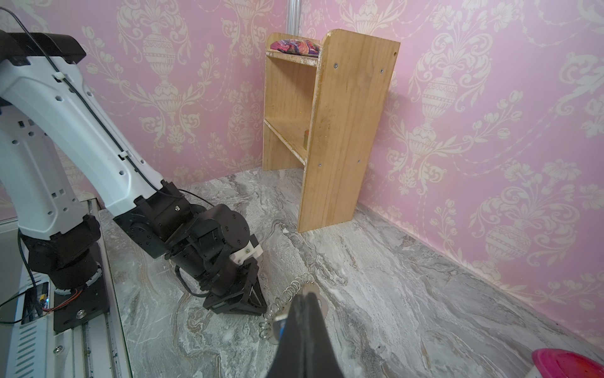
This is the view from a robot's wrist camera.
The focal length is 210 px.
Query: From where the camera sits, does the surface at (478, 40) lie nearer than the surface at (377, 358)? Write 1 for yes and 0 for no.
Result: 0
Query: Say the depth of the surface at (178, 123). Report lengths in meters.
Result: 0.726m.
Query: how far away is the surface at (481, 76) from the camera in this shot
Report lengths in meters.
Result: 0.496m.
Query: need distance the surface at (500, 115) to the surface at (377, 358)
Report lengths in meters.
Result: 0.558m.
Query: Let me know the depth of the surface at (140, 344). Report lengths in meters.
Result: 0.361m.
